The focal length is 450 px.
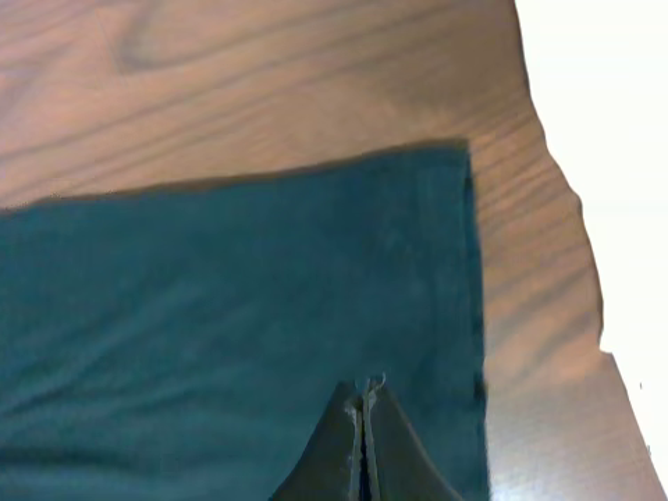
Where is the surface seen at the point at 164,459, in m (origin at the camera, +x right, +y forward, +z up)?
(-0.102, 0.278, -0.127)

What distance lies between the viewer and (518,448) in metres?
0.228

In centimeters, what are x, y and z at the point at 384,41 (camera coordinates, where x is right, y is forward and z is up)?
(2.7, 23.9, 11.2)

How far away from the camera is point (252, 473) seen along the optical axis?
0.264 metres

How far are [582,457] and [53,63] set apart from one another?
38.1 cm

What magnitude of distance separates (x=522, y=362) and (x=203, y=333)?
17.8cm

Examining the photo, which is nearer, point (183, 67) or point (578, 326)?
point (578, 326)

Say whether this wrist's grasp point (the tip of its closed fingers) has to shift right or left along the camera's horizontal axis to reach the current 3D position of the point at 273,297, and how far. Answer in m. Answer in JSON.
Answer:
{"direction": "left", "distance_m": 0.039}

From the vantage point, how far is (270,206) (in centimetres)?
25.8

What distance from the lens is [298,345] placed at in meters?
0.256

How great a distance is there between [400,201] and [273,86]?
96 mm

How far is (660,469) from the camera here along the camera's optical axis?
21.0 cm

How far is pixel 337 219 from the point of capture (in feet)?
0.815

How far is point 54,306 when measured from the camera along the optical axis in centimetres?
29.4

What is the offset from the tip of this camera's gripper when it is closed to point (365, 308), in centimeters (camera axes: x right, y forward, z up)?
(1.2, 15.1, 0.3)

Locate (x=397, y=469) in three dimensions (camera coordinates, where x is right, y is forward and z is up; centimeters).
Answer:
(0.9, 6.1, -3.0)

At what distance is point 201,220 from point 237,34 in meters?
0.109

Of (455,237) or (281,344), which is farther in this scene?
(281,344)

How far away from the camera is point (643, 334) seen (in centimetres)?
21.1

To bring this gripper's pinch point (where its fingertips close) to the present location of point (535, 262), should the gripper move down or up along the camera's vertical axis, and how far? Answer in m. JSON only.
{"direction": "up", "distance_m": 0.028}

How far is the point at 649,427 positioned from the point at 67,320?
1.098 ft

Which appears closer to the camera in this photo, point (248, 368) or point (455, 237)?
point (455, 237)

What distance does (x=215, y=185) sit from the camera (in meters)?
0.265

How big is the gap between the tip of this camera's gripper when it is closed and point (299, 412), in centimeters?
17.3

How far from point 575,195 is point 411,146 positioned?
8.6 cm
